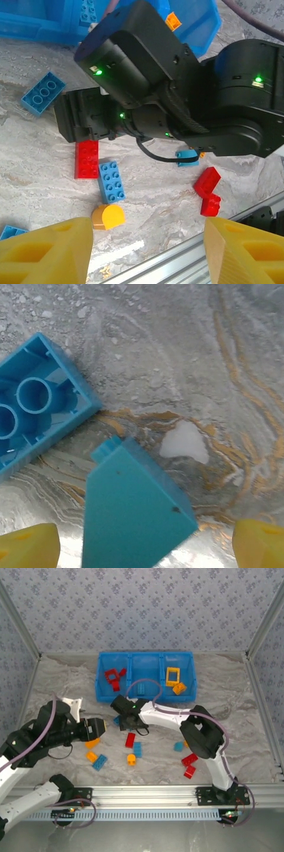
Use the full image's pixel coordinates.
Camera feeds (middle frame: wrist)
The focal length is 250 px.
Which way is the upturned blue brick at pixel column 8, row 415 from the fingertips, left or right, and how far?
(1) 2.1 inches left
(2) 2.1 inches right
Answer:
1
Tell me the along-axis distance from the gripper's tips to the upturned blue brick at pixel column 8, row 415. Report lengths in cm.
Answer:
2.2 centimetres.
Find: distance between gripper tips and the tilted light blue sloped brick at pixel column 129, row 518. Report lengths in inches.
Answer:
0.6 inches.
